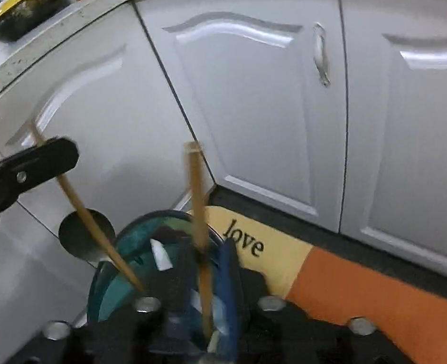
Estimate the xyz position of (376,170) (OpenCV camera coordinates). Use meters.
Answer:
(0.308, -0.021, 0.531)

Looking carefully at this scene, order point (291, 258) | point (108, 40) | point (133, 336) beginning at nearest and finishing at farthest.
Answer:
point (133, 336) < point (291, 258) < point (108, 40)

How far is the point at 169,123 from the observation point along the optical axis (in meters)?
0.777

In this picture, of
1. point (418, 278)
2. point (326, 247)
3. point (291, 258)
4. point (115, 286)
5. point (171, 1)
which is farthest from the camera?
point (326, 247)

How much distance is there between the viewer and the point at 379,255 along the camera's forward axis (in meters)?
0.724

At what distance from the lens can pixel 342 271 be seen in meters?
0.281

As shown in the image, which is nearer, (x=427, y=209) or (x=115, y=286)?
(x=115, y=286)

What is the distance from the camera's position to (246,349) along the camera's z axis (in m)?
0.070

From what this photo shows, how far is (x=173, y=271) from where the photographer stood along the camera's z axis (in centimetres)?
9.7

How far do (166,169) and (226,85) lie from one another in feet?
1.064

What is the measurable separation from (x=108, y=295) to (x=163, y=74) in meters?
0.618

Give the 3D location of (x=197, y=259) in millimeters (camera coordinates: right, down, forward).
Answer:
(-10, 30, 110)

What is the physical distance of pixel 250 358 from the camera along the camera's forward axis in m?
0.069

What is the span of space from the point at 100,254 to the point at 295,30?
1.370ft

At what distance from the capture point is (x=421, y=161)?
43.8 cm

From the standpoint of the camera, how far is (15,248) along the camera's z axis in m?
0.512

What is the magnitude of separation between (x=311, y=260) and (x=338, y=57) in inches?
12.08

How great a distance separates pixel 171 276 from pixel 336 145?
1.743 ft

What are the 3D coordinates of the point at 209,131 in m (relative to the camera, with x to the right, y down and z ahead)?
(-0.038, -0.141, 0.802)

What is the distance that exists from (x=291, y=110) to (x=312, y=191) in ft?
0.816

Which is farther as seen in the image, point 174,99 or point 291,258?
point 174,99

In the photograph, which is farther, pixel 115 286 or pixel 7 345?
pixel 7 345

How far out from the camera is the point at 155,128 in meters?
0.745
